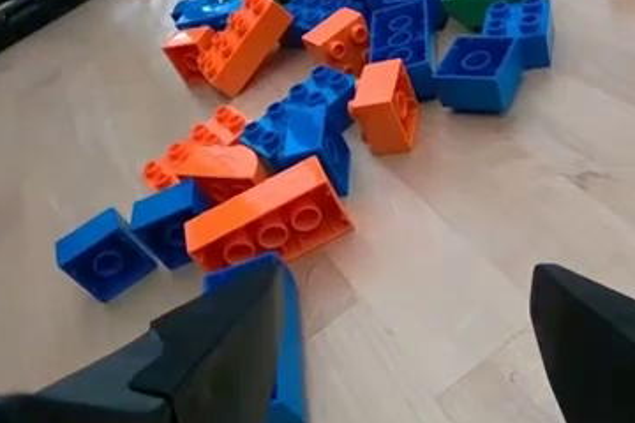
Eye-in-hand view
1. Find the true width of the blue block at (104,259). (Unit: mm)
about 33 mm
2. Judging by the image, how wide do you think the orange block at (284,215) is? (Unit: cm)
about 2.9 cm
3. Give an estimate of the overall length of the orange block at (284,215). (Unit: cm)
about 6.4 cm
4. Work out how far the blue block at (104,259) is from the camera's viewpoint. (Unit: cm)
about 26.8 cm
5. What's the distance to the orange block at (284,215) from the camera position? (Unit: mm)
about 240 mm
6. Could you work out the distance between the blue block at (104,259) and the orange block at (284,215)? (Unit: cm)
about 9.5 cm
